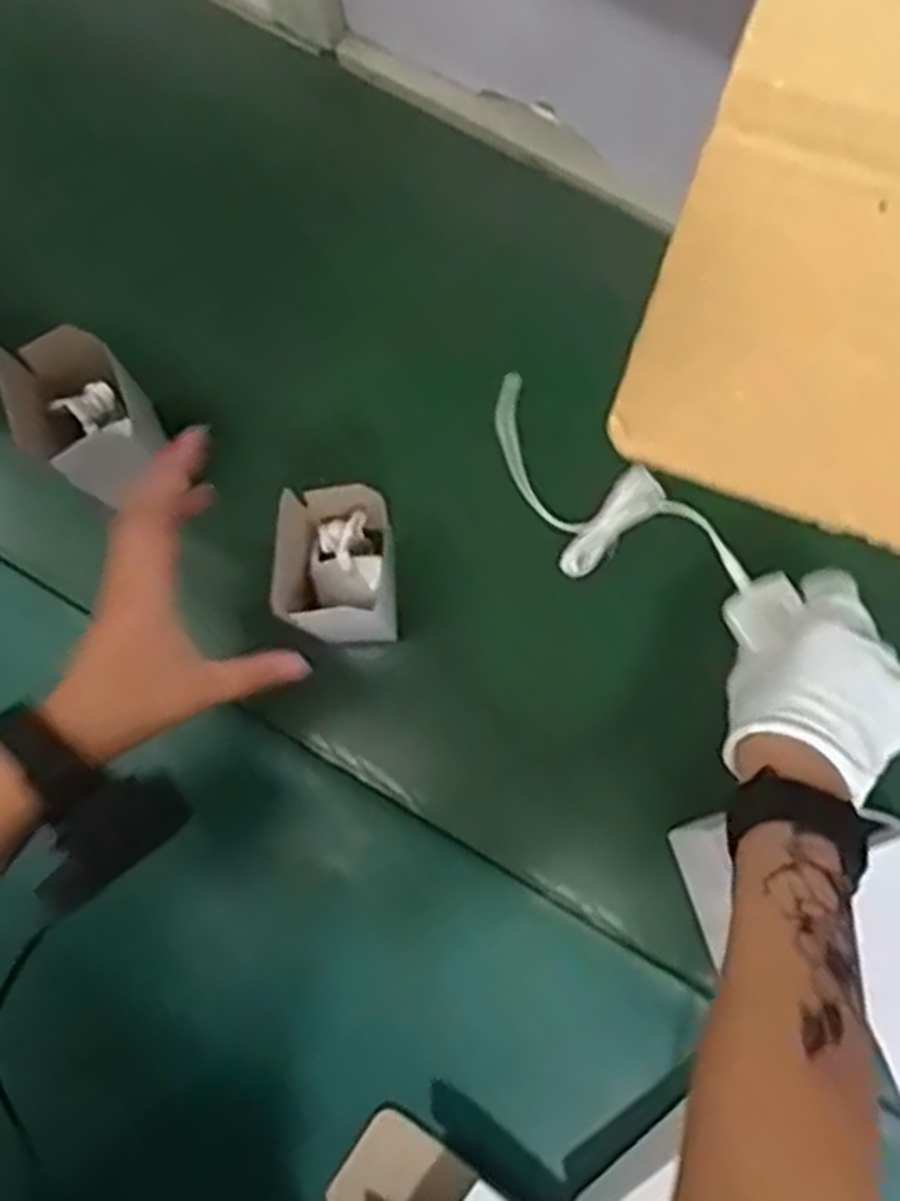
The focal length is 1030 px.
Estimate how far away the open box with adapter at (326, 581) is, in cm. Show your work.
Endpoints: (333, 485), (333, 644)
Actual span ≈ 9.1 cm
Apparent span = 644 − 485 = 159 px
Depth = focal length × actual span ÷ apparent span = 1030 × 9.1 ÷ 159 = 58.9 cm
